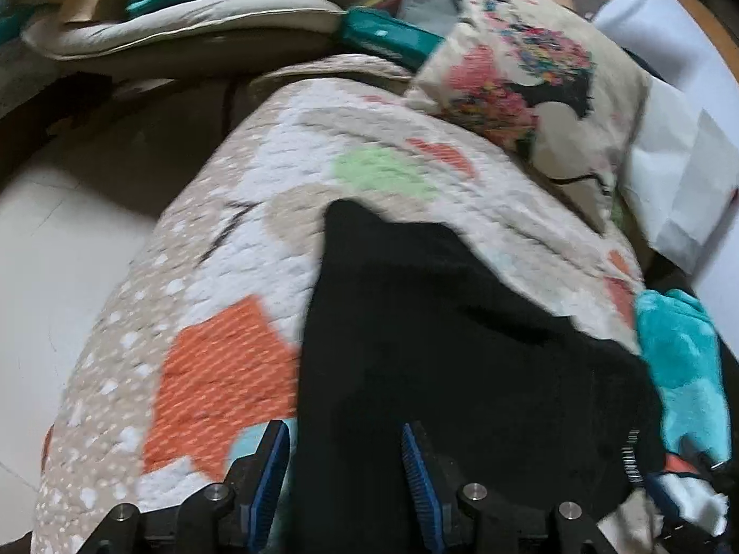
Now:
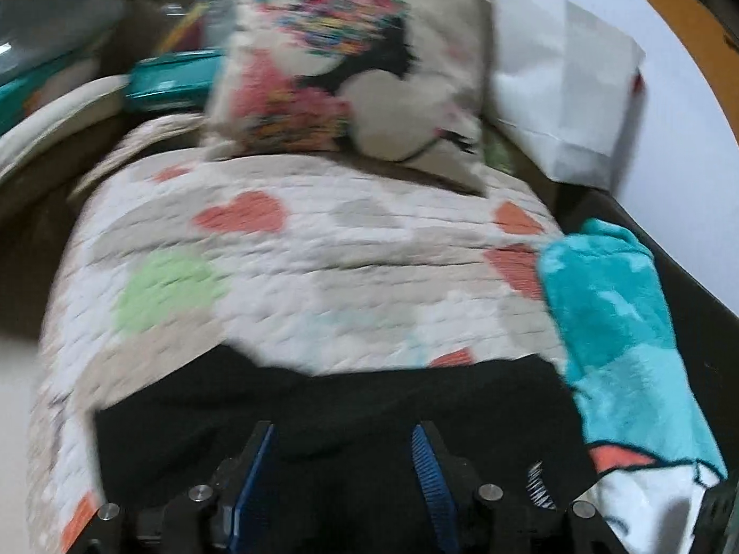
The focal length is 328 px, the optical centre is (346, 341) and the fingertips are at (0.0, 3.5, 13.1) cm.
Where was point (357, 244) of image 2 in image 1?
[529, 220]
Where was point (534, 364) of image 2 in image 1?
[637, 361]
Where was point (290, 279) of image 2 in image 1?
[481, 220]
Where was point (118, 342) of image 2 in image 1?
[336, 185]
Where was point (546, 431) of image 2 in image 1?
[644, 405]
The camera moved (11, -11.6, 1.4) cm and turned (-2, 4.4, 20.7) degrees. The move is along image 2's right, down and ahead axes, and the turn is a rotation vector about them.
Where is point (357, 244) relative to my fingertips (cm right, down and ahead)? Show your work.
Same point in image 1: (529, 220)
Lens distortion: too large to triangulate
Depth by eye ≈ 30.6 cm
Right of the camera ≈ 1.1 cm
Down from the camera ≈ -9.4 cm
From the fingertips = (right, down, depth) - fingertips = (1.1, -9.4, 30.6) - (0.0, 3.5, 13.1) = (1.1, -12.9, 17.5) cm
Between the fingers? no
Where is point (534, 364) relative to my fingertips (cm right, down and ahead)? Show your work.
Same point in image 1: (637, 361)
Lens distortion: too large to triangulate
Depth by eye ≈ 24.9 cm
Right of the camera ≈ 16.3 cm
Down from the camera ≈ 1.9 cm
From the fingertips = (right, down, depth) - fingertips = (16.3, 1.9, 24.9) - (0.0, 3.5, 13.1) = (16.3, -1.6, 11.8) cm
Between the fingers? no
